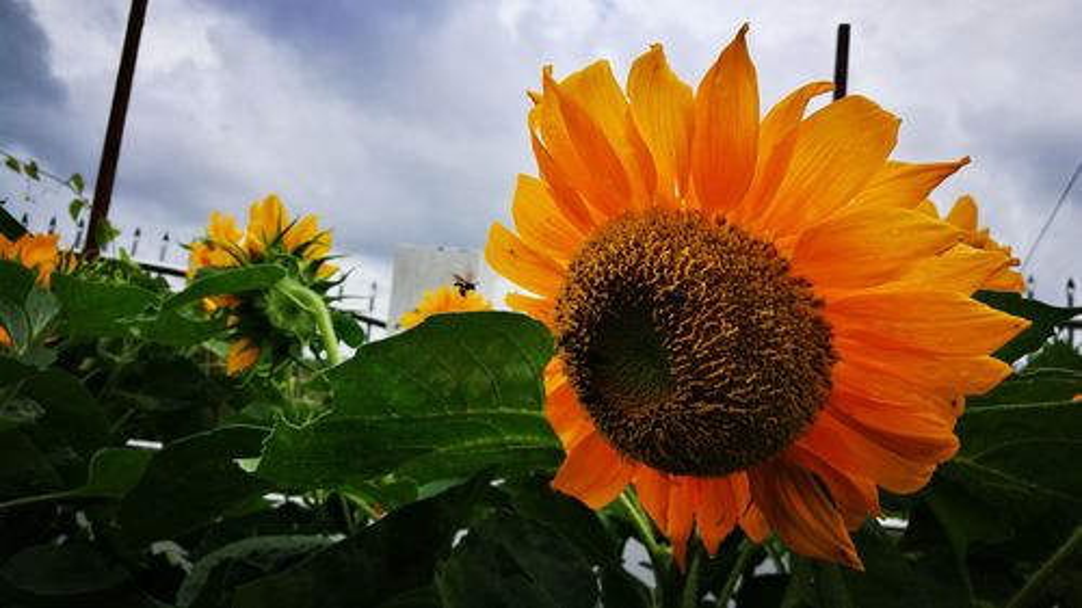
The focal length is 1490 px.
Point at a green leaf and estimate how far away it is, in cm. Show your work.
Location: (427, 407)
Edges: (260, 464), (542, 371)
Size in pixels = √((542 - 260)² + (464 - 371)²) = 297 px
True size ≈ 11.0 cm
Distance from the camera = focal length × true size / size in pixels = 1490 × 11.0 / 297 = 55.2 cm
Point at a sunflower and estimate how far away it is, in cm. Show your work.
Location: (745, 304)
Edges: (542, 78), (922, 485)
Size in pixels = √((922 - 542)² + (485 - 78)²) = 557 px
True size ≈ 20.0 cm
Distance from the camera = focal length × true size / size in pixels = 1490 × 20.0 / 557 = 53.5 cm
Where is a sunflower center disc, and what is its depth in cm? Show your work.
Location: (691, 342)
Edges: (576, 256), (806, 427)
Size in pixels = √((806 - 576)² + (427 - 256)²) = 287 px
True size ≈ 10.3 cm
Distance from the camera = focal length × true size / size in pixels = 1490 × 10.3 / 287 = 53.5 cm
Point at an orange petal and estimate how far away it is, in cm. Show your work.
Location: (922, 321)
Edges: (825, 312), (1028, 325)
Size in pixels = √((1028 - 825)² + (325 - 312)²) = 203 px
True size ≈ 7.0 cm
Distance from the camera = focal length × true size / size in pixels = 1490 × 7.0 / 203 = 51.4 cm
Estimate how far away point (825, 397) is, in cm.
53.7
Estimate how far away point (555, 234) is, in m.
0.586
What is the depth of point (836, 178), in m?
0.526
